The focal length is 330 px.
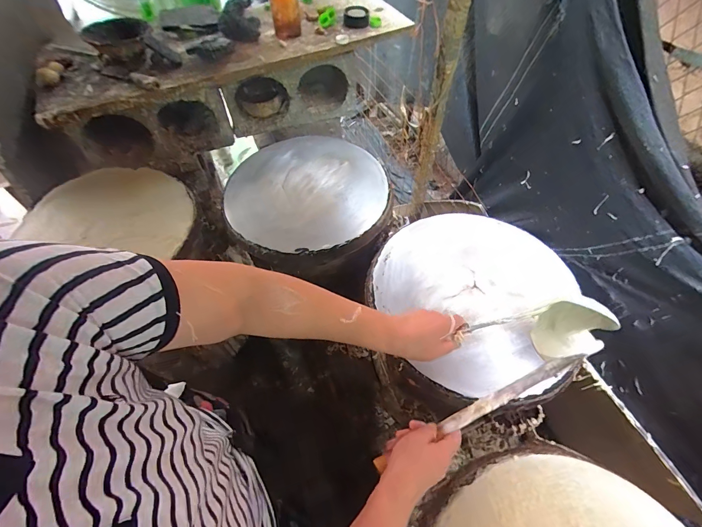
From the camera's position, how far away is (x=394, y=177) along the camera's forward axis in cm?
191.4

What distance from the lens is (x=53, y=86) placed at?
69.8cm

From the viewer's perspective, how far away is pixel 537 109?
1.18 metres

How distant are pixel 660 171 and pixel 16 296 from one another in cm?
128.2

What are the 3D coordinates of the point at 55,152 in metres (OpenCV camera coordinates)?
(-0.699, -0.262, 0.780)

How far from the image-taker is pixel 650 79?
860 millimetres

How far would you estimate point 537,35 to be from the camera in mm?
1110

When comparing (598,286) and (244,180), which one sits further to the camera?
(598,286)

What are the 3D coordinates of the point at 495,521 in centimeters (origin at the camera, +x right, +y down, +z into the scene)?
(18.2, 32.5, 41.6)

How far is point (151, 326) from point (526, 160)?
53.70 inches

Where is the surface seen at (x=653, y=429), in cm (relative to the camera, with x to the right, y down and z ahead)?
(109.5, 60.1, 119.4)

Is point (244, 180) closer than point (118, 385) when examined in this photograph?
No

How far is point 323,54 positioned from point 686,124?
1.04 metres

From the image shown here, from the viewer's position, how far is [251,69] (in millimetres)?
781

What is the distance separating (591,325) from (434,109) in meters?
0.83

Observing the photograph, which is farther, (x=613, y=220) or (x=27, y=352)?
(x=613, y=220)

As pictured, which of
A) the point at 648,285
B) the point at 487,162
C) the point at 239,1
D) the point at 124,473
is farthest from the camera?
the point at 487,162

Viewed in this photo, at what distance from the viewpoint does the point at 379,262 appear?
0.64 meters

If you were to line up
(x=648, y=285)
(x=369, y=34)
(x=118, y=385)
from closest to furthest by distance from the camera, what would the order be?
(x=118, y=385) → (x=369, y=34) → (x=648, y=285)

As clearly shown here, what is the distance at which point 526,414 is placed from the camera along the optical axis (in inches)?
22.25

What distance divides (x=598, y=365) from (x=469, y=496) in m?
1.27

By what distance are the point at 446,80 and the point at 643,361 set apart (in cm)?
122.7

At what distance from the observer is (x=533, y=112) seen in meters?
1.20
